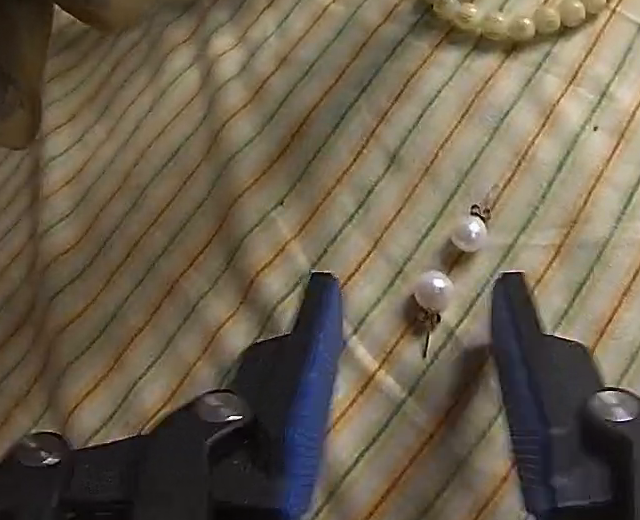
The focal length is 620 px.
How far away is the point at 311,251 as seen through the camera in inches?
6.08

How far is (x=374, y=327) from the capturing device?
5.66 inches

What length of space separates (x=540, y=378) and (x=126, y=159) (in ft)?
0.454

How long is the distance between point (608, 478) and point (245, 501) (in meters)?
0.046

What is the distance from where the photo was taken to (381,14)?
0.168 meters

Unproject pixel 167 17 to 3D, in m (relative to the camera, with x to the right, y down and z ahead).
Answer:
(-0.054, -0.079, 0.193)

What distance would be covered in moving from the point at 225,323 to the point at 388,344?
4.2 cm

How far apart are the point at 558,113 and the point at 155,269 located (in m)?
0.115

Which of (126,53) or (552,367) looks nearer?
(552,367)

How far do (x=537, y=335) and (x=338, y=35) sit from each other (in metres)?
0.110

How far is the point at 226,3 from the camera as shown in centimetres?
18.7

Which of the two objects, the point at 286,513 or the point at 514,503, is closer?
the point at 286,513

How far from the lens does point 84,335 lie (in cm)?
16.7

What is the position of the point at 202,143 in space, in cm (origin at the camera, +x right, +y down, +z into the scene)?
(-3.4, -3.2, 17.3)

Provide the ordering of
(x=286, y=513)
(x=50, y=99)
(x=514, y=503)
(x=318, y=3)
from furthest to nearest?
(x=50, y=99)
(x=318, y=3)
(x=514, y=503)
(x=286, y=513)

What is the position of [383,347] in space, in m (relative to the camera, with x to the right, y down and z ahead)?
(0.014, 0.020, 0.142)

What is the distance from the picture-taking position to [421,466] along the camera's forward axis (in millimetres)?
132

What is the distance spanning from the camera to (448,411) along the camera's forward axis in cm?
13.3

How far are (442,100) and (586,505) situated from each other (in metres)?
0.113

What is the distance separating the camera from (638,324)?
0.409 feet

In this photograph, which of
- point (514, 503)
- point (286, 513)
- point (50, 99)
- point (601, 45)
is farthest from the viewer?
point (50, 99)

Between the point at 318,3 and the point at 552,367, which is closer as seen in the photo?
the point at 552,367

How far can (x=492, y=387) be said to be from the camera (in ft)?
0.433
